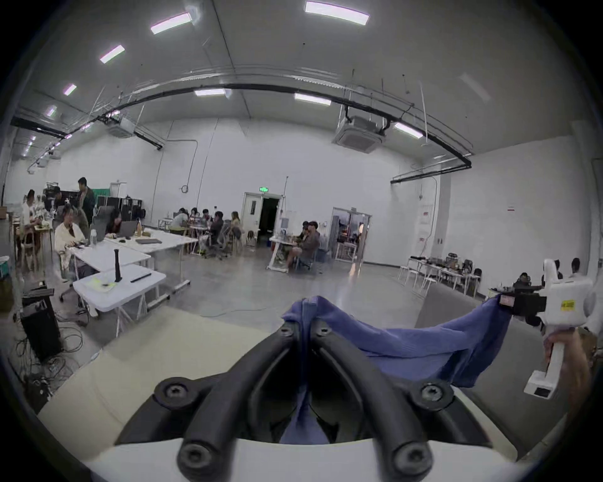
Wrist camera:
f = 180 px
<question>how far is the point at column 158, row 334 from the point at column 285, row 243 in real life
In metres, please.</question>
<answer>3.473 m.</answer>
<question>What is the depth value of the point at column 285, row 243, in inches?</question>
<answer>162.9 in.</answer>
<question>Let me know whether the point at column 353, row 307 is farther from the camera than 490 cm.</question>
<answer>No.</answer>
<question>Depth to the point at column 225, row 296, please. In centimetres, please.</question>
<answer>242.6 cm.</answer>
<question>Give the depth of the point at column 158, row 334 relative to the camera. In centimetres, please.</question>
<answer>73.2 cm.</answer>
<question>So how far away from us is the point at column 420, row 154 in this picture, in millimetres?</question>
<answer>6123 mm.</answer>
